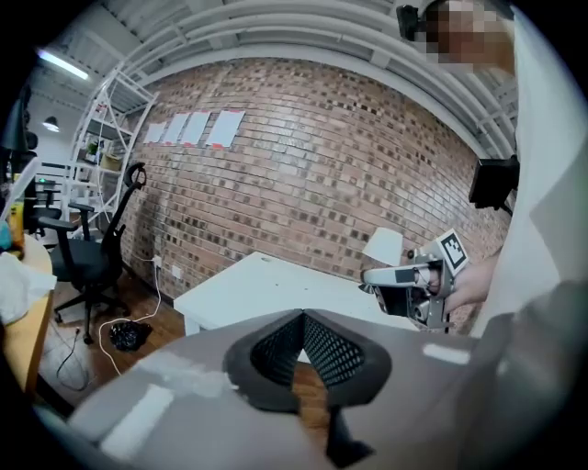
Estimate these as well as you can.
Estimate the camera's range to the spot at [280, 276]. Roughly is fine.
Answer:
about 60 cm
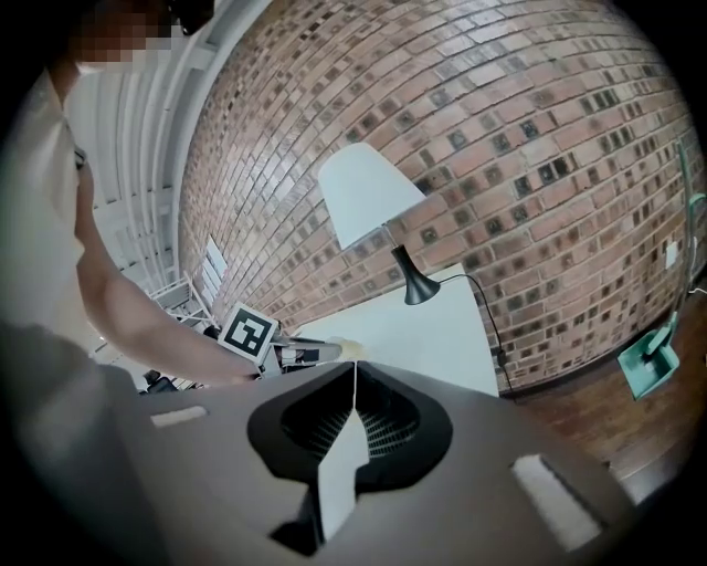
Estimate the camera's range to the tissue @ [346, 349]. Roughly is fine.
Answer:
about 29 cm
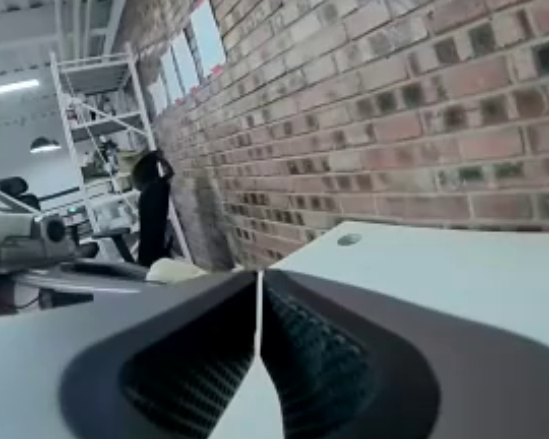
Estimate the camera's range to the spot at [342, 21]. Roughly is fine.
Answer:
about 59 cm
